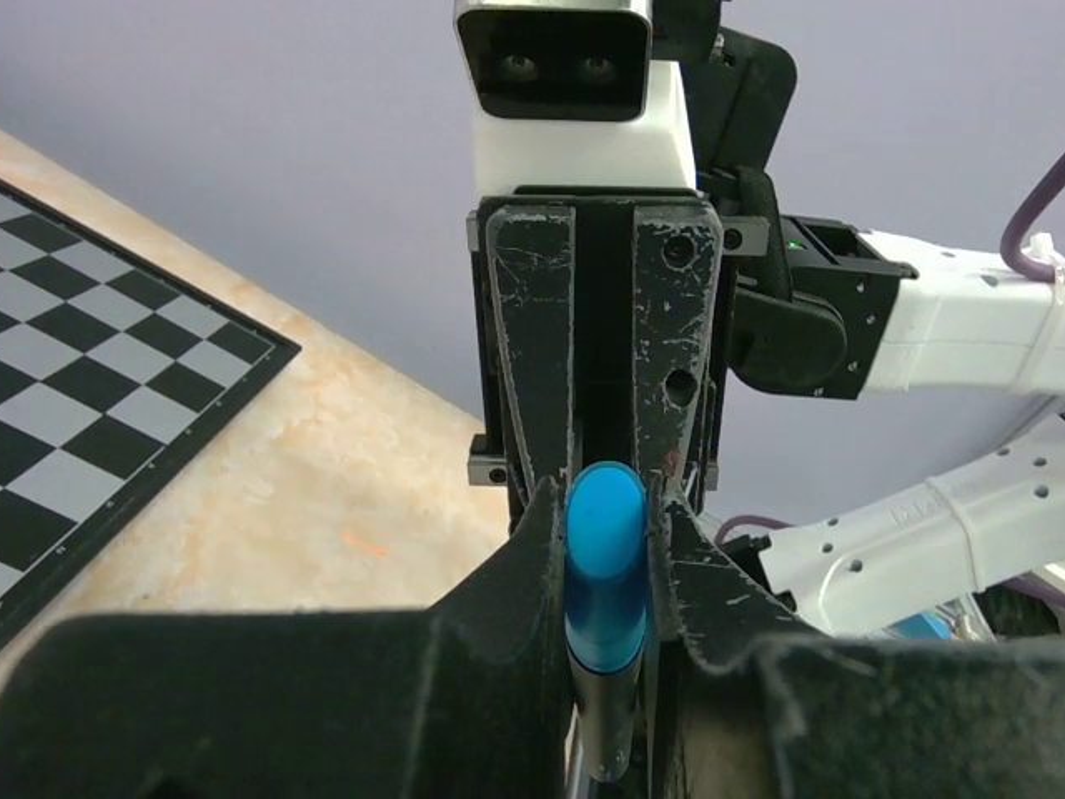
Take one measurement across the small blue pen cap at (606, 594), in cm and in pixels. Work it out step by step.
Real span ≈ 3.7 cm
Edge pixels: (606, 461), (606, 673)
Span in the image = 673 - 461 = 212 px
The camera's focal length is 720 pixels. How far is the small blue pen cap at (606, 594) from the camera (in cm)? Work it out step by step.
Depth = focal length · real span / span in the image = 720 · 3.7 / 212 = 12.6 cm
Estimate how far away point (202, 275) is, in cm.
58.1
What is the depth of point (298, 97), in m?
0.615
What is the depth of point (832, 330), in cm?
26.8
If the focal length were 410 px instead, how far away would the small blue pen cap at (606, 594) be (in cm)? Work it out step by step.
Depth = focal length · real span / span in the image = 410 · 3.7 / 212 = 7.2 cm
